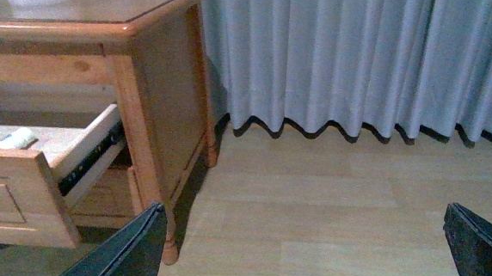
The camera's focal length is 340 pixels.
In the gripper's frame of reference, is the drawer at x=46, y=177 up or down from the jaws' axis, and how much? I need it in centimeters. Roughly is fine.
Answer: The up/down offset of the drawer at x=46, y=177 from the tool axis, in the tool frame, is 15 cm down.
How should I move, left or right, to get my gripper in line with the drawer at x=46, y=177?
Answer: The drawer at x=46, y=177 is positioned to the gripper's left.
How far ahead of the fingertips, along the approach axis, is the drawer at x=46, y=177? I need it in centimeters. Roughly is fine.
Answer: Along the gripper's pointing direction, the drawer at x=46, y=177 lies ahead of the fingertips by 22 cm.
